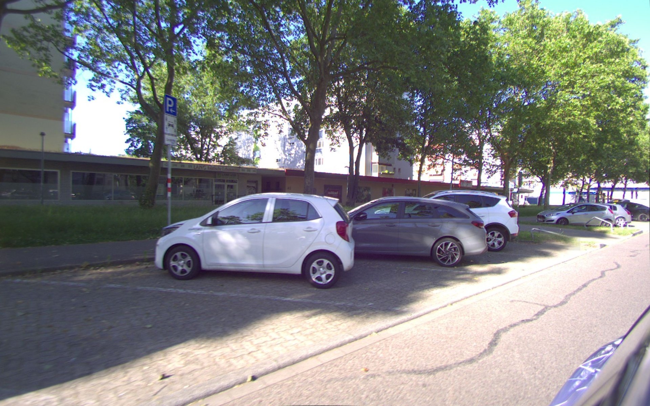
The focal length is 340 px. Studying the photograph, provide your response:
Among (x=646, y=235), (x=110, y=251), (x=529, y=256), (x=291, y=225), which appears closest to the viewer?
(x=291, y=225)

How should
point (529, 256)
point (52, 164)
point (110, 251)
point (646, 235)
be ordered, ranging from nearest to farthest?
point (110, 251)
point (529, 256)
point (646, 235)
point (52, 164)

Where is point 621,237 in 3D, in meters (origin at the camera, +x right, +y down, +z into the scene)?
(13.02, 1.59, 14.53)

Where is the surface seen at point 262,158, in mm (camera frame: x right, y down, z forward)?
(-11548, -7790, 66550)

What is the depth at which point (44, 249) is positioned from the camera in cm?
722

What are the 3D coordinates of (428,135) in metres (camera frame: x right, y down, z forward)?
(12.43, -7.08, 38.95)

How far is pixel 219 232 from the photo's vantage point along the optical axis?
5.61 m

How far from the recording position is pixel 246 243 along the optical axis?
5.57 metres

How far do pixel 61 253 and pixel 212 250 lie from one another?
3597 millimetres

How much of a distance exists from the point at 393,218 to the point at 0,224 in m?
9.58

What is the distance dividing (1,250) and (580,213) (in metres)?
24.9

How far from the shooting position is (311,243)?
5441 mm

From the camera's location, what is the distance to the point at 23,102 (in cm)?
2257

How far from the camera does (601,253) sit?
32.7ft

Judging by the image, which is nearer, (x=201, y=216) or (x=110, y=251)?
(x=201, y=216)

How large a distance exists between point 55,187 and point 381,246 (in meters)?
24.1

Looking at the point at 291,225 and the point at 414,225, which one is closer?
the point at 291,225

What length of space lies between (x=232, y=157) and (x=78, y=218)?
37.3 metres

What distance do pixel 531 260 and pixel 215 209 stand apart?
7719 mm

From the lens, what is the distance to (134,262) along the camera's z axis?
669 cm

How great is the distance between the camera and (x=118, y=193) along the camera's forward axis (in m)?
24.8

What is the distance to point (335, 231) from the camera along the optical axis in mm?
5461

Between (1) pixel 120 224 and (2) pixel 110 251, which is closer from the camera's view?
(2) pixel 110 251
